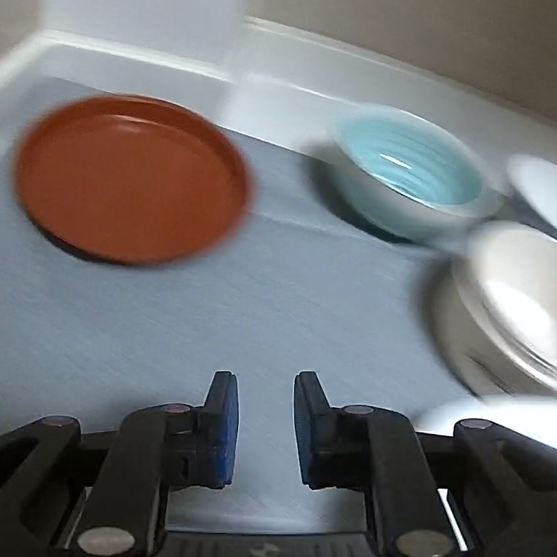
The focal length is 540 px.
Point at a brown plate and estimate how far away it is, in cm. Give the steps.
Position in the image: (132, 179)
Opposite edges: (16, 160), (249, 199)
Apparent size = sqrt((249 - 16)**2 + (199 - 160)**2) = 236 px
Physical size ~ 14.7 cm
Depth = focal length * physical size / apparent size = 540 * 14.7 / 236 = 33.6 cm
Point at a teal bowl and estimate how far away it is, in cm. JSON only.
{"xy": [384, 149], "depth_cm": 40.1}
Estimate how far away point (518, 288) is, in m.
0.34
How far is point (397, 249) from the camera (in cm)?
35.9
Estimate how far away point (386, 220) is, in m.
0.35
